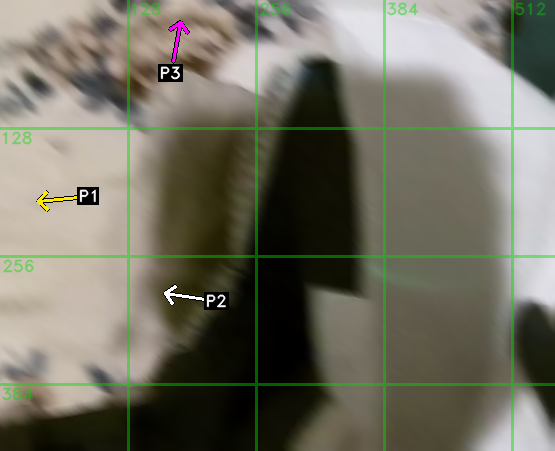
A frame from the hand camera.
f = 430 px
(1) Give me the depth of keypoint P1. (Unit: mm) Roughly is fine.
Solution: Approximately 248 millimeters.
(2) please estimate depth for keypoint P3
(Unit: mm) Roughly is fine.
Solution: It's roughly 292 millimeters from the lens.
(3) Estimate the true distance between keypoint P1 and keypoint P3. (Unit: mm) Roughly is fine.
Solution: 162 millimeters
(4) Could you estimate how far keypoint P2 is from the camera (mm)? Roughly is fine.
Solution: Maybe 264 millimeters.
